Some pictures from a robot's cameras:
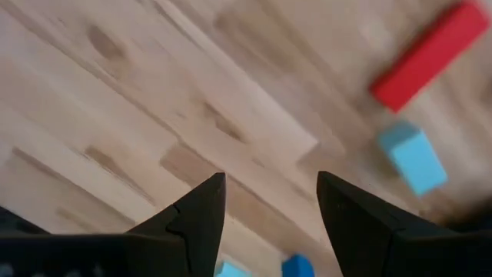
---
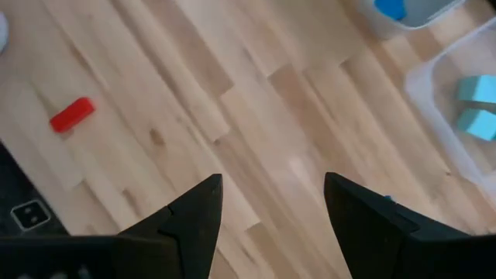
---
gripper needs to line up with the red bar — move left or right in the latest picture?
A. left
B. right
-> A
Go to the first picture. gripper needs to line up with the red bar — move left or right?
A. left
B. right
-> B
